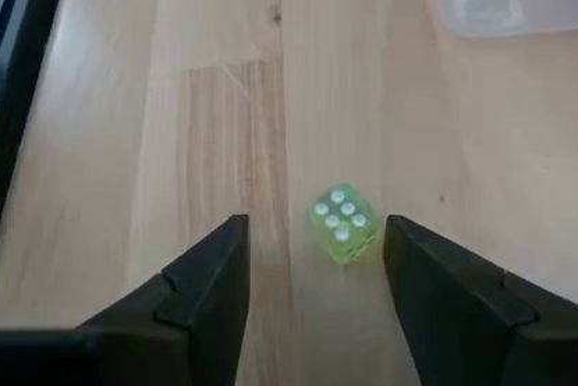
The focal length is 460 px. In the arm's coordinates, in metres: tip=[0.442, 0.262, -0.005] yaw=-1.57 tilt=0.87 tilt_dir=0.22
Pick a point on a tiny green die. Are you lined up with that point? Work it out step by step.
Tiny green die: pixel (344, 223)
Where the gripper would land if it went straight down: (326, 237)
Offset right in the picture ≈ 0.005 m
Offset up in the picture ≈ 0.003 m
Picture right, in the arm's axes = (cos(yaw), sin(yaw)) = (cos(-1.57), sin(-1.57)) = (0.001, -1.000)
Picture up, in the arm's axes = (-sin(yaw), cos(yaw)) = (1.000, 0.001)
Move = offset right · picture right + offset up · picture up = 0.005 · (0.001, -1.000) + 0.003 · (1.000, 0.001) = (0.003, -0.005) m
Target = tip + move = (0.442, 0.262) + (0.003, -0.005) = (0.445, 0.257) m
Length of the move = √(0.003² + (-0.005)²) = 0.006 m
Lined up (within 0.02 m)? 0.006 < 0.02, so yes
